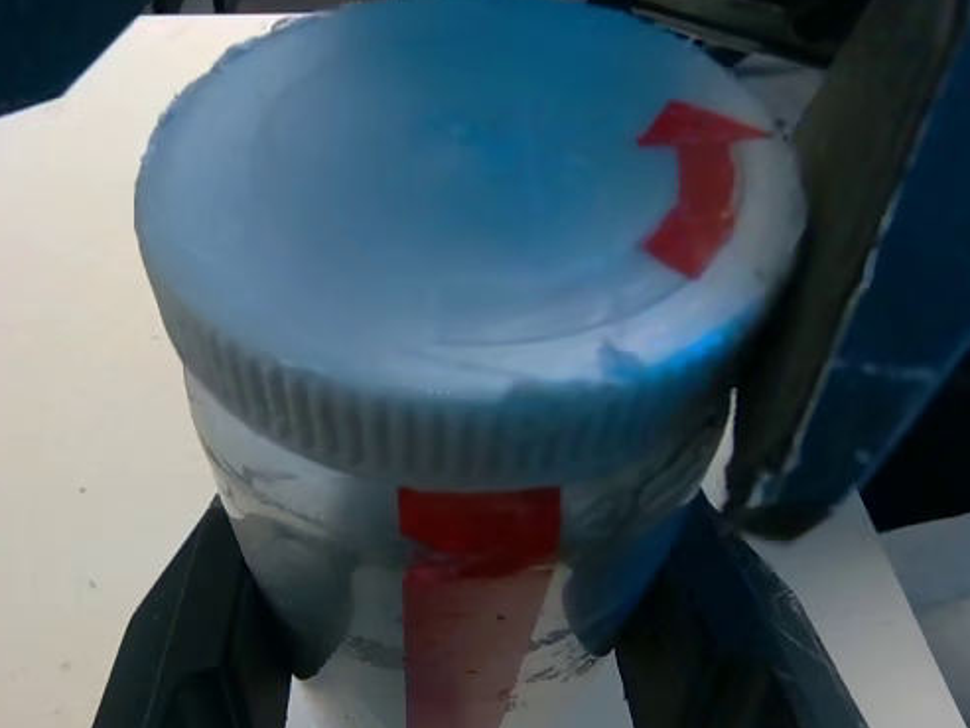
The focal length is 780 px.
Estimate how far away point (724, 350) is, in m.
0.056
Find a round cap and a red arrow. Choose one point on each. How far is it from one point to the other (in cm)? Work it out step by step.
Round cap: pixel (468, 237), depth ≈ 6.2 cm
Red arrow: pixel (694, 229), depth ≈ 6.1 cm
Gap across the image ≈ 1.8 cm
Depth gap = 6.2 - 6.1 = 0.1 cm
Total distance = √(gap across the image² + depth gap²) = √(1.8² + 0.1²) = 1.8 cm
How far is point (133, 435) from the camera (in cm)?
28.3
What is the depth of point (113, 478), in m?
0.270
